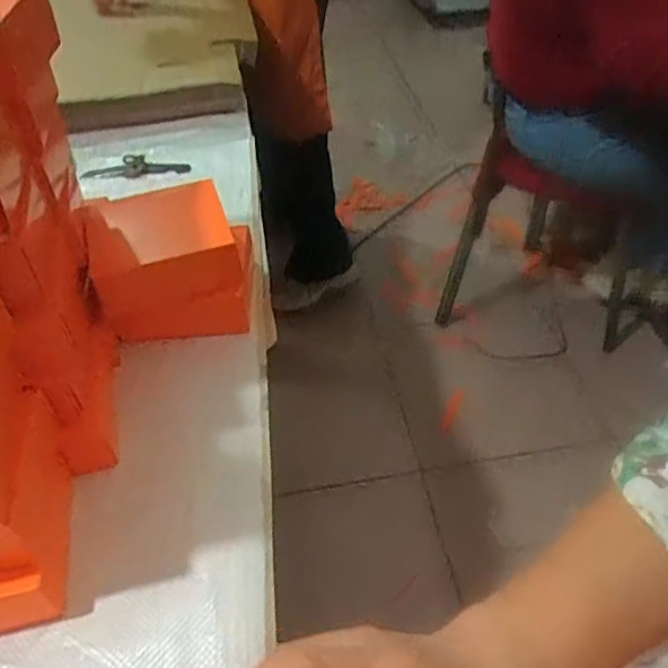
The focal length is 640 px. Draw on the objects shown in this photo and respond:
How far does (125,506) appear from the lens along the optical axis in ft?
1.615

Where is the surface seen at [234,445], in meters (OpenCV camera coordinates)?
(-0.083, 0.092, 0.529)

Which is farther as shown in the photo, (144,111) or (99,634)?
(144,111)

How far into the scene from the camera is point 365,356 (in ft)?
4.479

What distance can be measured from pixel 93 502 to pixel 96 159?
515 mm

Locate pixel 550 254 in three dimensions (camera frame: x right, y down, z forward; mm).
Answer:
(476, -175, 1405)

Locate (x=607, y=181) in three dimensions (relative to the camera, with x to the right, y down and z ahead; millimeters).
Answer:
(483, -270, 1127)

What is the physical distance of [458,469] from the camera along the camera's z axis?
1.203 m

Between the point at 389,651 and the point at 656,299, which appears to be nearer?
the point at 389,651

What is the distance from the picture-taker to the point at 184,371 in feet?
1.914

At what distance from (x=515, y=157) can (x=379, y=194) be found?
0.583 m

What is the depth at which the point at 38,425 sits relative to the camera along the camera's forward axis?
46.1cm

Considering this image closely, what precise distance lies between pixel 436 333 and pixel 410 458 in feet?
1.103

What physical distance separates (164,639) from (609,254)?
119.7 centimetres

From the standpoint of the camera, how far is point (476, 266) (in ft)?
4.584

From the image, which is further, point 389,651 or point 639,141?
point 639,141

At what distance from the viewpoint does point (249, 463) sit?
1.674 feet

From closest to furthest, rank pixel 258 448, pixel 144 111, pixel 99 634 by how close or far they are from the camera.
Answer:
pixel 99 634, pixel 258 448, pixel 144 111

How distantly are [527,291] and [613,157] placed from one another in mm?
438

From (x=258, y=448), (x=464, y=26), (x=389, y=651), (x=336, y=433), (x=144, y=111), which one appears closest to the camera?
(x=389, y=651)

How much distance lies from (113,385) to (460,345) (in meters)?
1.033

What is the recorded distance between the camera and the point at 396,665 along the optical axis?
0.801ft

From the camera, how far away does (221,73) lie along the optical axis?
945 mm
